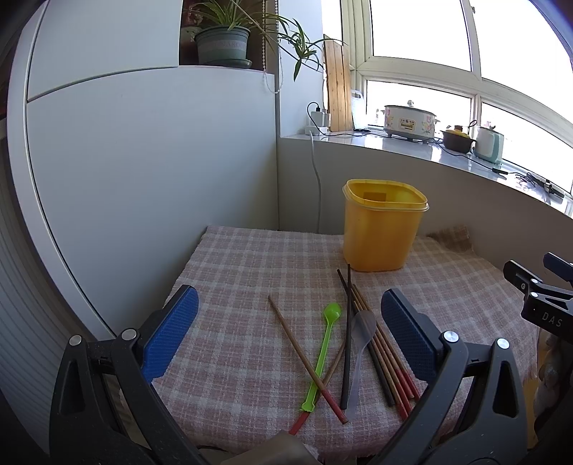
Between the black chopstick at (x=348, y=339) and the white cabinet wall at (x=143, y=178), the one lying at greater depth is the white cabinet wall.
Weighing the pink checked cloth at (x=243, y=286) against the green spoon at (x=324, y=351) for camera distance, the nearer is the green spoon.
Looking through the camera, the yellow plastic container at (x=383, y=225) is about 31.6 centimeters away.
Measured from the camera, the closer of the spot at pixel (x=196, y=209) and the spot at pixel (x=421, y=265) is the spot at pixel (x=421, y=265).
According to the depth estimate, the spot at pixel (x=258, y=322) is 28.3 centimeters from the camera.
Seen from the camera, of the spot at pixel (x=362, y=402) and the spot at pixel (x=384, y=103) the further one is the spot at pixel (x=384, y=103).
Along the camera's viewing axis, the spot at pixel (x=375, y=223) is 31.6 centimeters out.
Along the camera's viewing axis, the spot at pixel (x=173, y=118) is 34.7 centimeters out.
